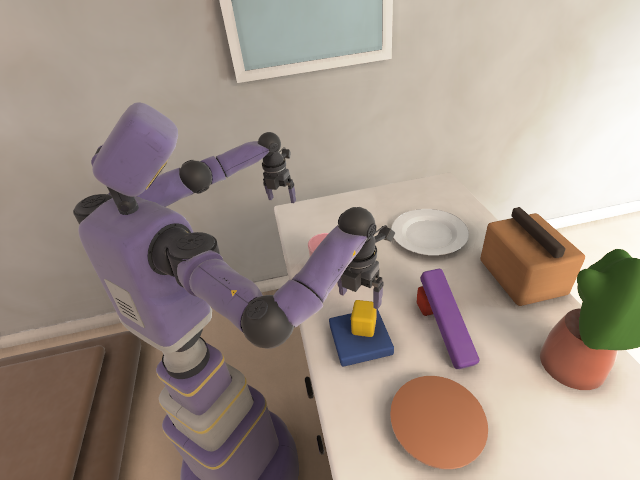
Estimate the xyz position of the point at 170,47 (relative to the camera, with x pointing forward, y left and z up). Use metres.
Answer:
(1.508, 0.567, 0.730)

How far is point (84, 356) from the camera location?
1.870m

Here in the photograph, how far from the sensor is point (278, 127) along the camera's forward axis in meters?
1.786

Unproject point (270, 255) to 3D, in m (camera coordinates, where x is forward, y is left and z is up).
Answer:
(2.225, 0.277, -0.087)

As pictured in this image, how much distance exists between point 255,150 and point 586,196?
230.6cm

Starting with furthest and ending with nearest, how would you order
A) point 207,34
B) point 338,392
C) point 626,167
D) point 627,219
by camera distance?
1. point 627,219
2. point 626,167
3. point 207,34
4. point 338,392

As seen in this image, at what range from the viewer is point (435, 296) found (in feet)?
2.880

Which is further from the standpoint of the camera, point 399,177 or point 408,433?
point 399,177

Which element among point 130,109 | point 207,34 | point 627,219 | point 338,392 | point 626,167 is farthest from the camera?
point 627,219

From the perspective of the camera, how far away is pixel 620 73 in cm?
198.8

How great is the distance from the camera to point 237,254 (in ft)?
7.126

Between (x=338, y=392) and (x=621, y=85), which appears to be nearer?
(x=338, y=392)

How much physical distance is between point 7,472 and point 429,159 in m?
2.234

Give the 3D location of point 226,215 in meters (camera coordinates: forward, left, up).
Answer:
(2.008, 0.472, 0.124)

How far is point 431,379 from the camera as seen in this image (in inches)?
30.92

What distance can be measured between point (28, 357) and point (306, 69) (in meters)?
1.919

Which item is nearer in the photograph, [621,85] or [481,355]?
[481,355]

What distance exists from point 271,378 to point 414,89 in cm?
151.2

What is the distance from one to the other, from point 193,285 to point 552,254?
753 mm

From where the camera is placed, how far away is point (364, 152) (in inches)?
76.96

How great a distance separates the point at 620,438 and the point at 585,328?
0.686ft

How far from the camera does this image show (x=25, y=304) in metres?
2.079

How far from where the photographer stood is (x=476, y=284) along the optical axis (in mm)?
1012
